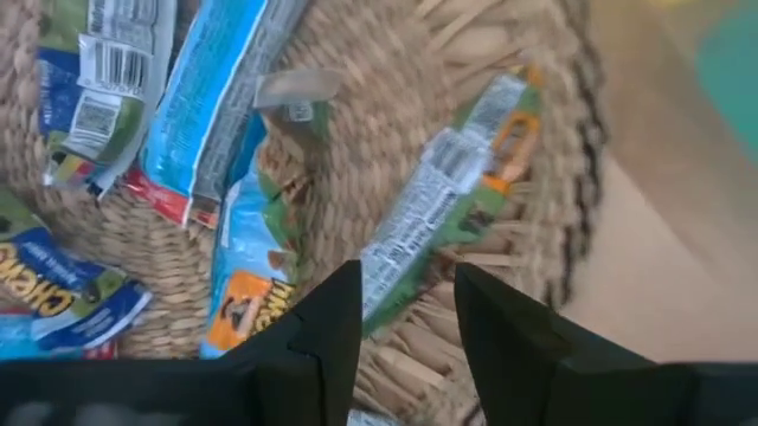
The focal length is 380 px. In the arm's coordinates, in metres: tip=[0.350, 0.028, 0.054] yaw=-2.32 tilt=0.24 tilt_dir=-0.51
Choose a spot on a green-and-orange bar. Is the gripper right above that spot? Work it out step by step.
Green-and-orange bar: pixel (456, 188)
Where the gripper would land: (412, 243)
Gap right in the picture ≈ 0.018 m
Gap up in the picture ≈ 0.022 m
Picture right, in the arm's axes = (cos(yaw), sin(yaw)) = (cos(-2.32), sin(-2.32)) = (-0.681, -0.732)
Picture up, in the arm's axes = (-sin(yaw), cos(yaw)) = (0.732, -0.681)
Move = gap right × picture right + gap up × picture up = 0.018 × (-0.681, -0.732) + 0.022 × (0.732, -0.681) = (0.004, -0.028) m
New position = tip + move = (0.350, 0.028) + (0.004, -0.028) = (0.354, 0.000) m
Length of the move = √(0.004² + (-0.028)²) = 0.028 m
Lined up (within 0.02 m)? 0.028 ≥ 0.02, so no
